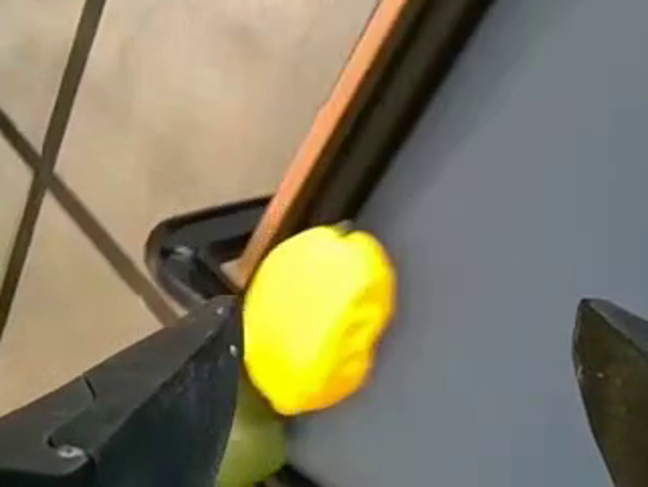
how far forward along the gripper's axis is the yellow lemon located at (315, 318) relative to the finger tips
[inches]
3.6 in
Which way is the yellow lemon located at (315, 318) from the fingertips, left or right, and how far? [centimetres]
Left: 2.3 cm
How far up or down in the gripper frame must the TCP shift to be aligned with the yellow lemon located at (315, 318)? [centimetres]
Down: 4.9 cm
